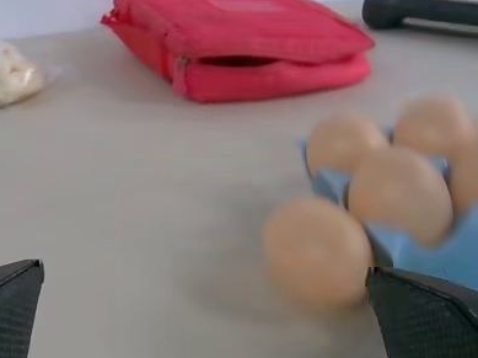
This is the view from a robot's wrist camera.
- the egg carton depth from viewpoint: 6.9 in
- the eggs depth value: 6.8 in
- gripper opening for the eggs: 1.5 in
